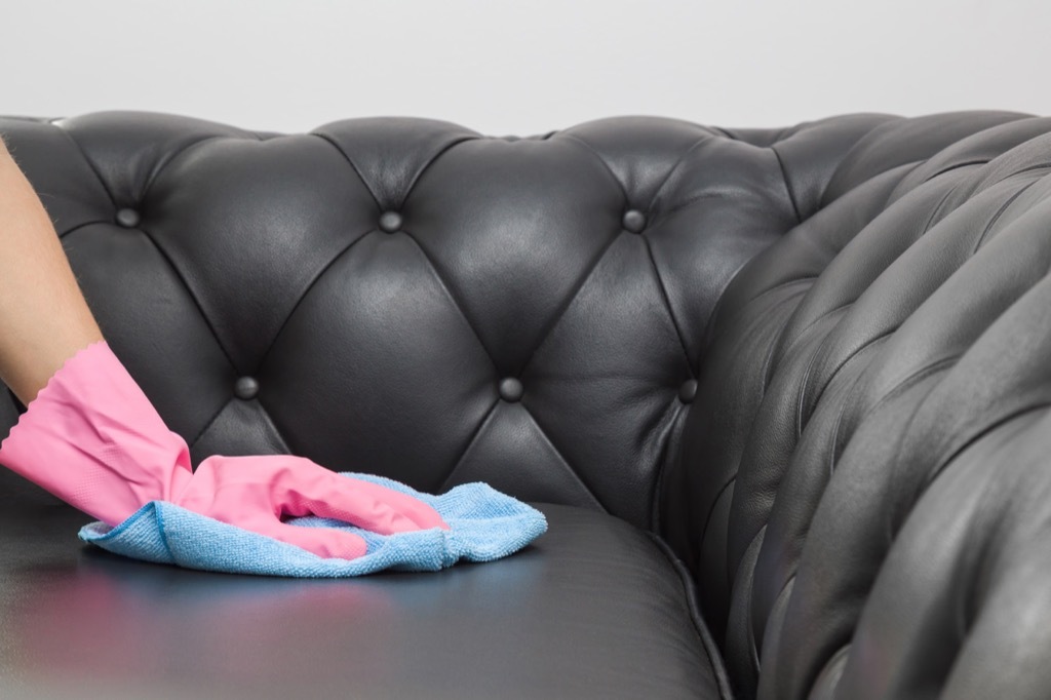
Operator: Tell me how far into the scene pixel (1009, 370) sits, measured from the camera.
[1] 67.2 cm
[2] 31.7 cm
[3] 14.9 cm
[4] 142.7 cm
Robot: 1
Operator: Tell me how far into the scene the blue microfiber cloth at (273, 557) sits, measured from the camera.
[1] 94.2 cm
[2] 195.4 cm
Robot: 1
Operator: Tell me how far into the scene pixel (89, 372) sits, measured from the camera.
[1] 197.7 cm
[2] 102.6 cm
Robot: 2
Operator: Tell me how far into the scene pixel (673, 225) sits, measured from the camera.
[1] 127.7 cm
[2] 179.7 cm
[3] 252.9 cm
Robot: 1
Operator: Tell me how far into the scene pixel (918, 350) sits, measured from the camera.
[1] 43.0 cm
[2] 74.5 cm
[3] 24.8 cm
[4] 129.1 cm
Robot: 2
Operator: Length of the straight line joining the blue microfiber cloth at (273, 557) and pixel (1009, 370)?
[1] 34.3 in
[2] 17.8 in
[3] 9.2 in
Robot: 2
